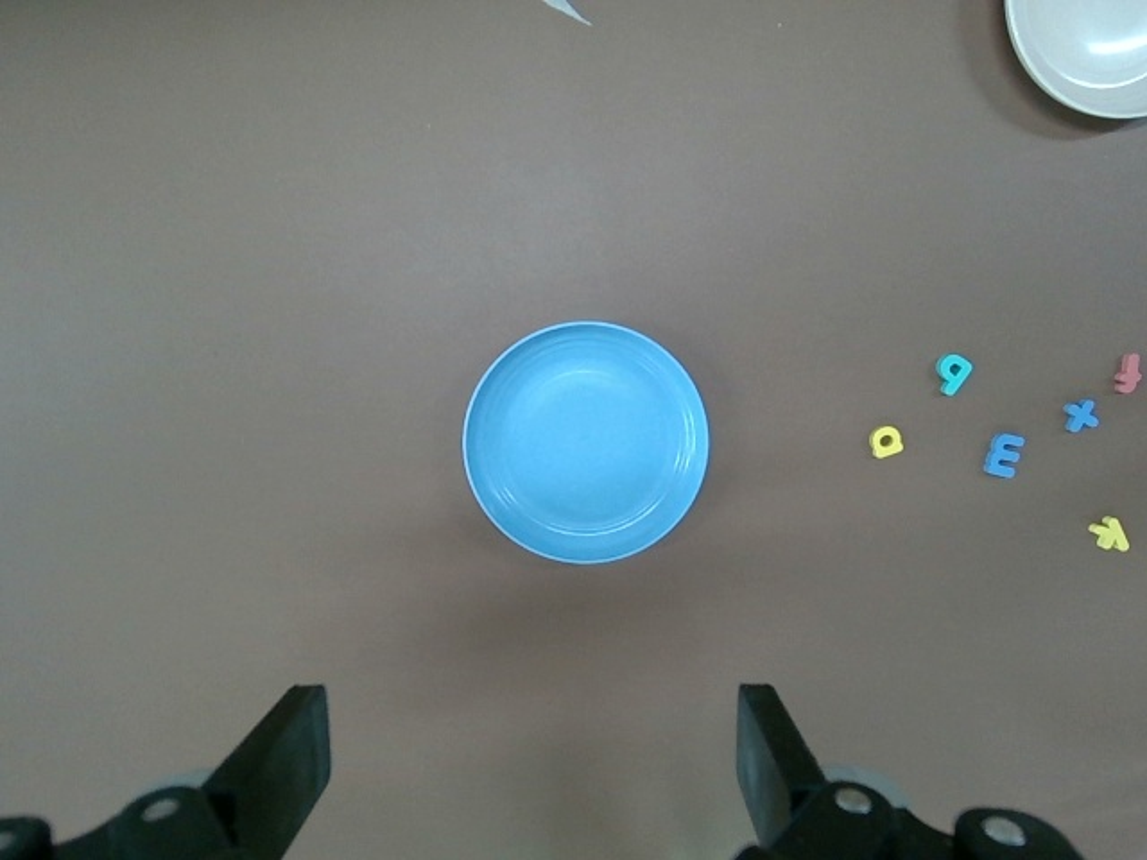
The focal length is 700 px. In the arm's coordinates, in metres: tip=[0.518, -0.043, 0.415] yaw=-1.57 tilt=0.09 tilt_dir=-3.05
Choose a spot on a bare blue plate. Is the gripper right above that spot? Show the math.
Bare blue plate: pixel (586, 443)
Going straight down, the gripper lands at: (562, 424)
Gap right in the picture ≈ 0.020 m
Gap up in the picture ≈ -0.016 m
Picture right, in the arm's axes = (cos(yaw), sin(yaw)) = (cos(-1.57), sin(-1.57)) = (0.001, -1.000)
Picture up, in the arm's axes = (-sin(yaw), cos(yaw)) = (1.000, 0.001)
Move = gap right × picture right + gap up × picture up = 0.020 × (0.001, -1.000) + (-0.016) × (1.000, 0.001) = (-0.016, -0.020) m
Goal = tip + move = (0.518, -0.043) + (-0.016, -0.020) = (0.502, -0.063) m
Distance to move = √((-0.016)² + (-0.020)²) = 0.026 m
Lined up (within 0.02 m)? 0.026 ≥ 0.02, so no
